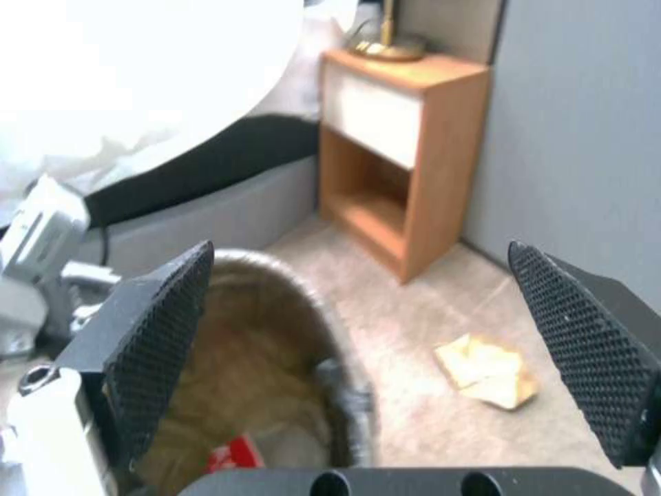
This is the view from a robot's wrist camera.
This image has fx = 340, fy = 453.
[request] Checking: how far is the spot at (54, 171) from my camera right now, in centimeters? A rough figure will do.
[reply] 65 centimeters.
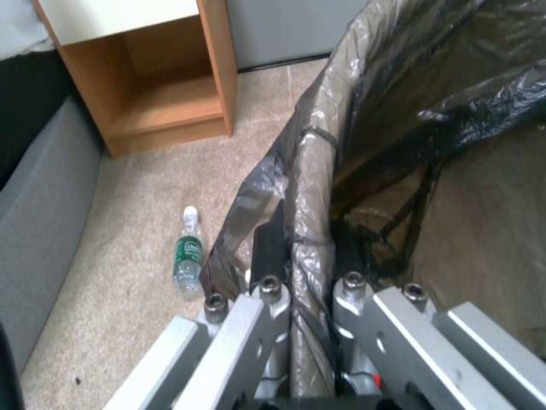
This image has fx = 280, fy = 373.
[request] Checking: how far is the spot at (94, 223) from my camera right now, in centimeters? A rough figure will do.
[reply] 72 centimeters.
